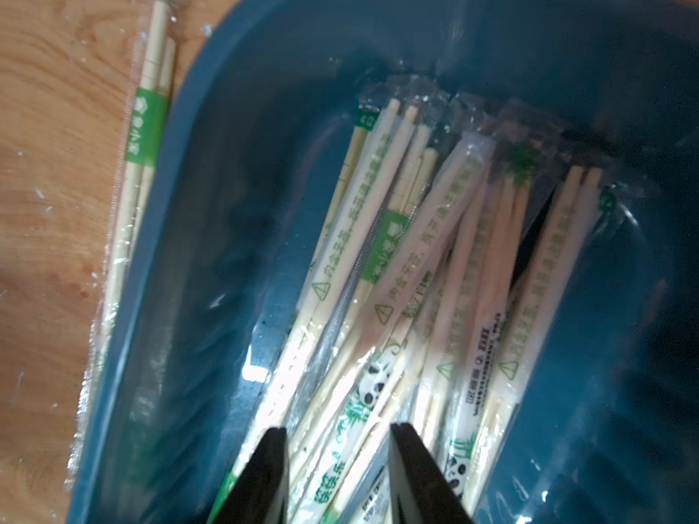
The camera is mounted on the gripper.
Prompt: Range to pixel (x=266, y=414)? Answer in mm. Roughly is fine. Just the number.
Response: 146

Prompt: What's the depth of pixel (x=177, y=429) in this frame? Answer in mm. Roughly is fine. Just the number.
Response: 128

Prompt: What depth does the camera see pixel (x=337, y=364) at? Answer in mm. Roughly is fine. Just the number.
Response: 140

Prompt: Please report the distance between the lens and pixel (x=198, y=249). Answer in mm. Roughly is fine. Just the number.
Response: 96

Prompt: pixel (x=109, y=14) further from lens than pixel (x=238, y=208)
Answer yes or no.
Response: Yes.

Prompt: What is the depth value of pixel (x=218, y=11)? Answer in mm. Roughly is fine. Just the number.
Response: 133

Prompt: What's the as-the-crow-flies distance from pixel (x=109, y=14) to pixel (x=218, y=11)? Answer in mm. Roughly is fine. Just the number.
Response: 48

